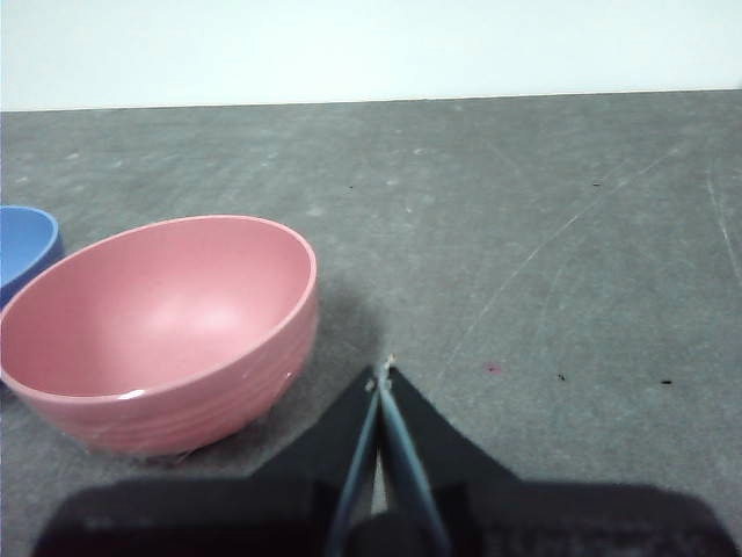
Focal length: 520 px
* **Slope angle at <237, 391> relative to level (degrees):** 82 deg
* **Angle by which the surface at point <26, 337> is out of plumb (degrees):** 13 deg
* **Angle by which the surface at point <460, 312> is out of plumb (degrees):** 90 deg
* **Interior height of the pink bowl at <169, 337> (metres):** 0.071 metres
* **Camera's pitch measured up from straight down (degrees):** 56 deg
